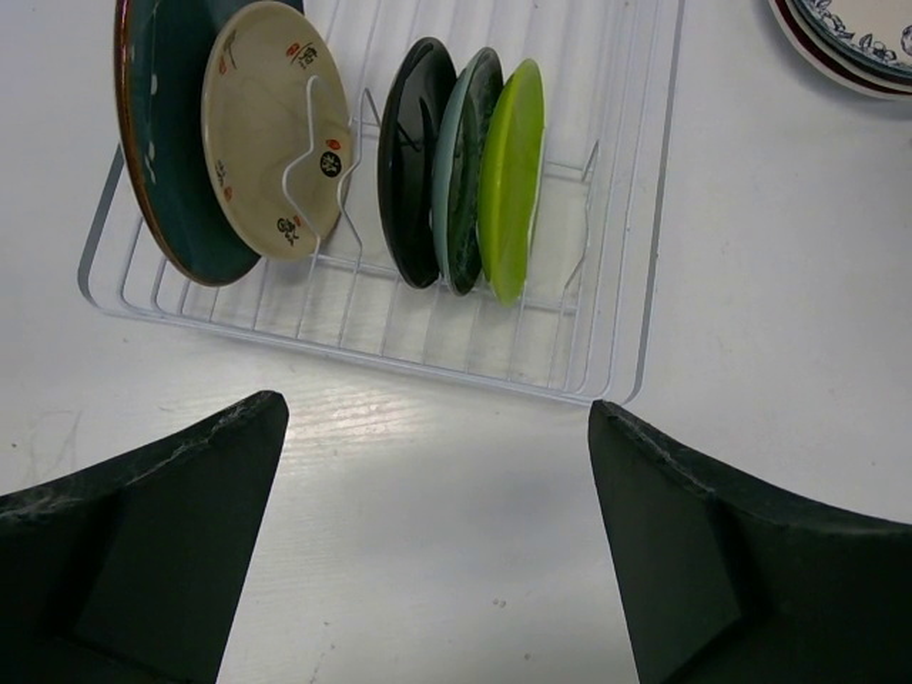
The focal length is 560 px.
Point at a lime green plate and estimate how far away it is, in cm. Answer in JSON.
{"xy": [510, 160], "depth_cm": 30.2}
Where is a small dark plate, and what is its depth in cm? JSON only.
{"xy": [425, 79], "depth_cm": 30.9}
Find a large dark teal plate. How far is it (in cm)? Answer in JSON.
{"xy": [163, 39], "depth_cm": 25.0}
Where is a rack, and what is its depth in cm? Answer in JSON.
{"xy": [572, 342], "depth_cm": 42.2}
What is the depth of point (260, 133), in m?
0.34
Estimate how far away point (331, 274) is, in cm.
41.4
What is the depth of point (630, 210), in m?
0.45
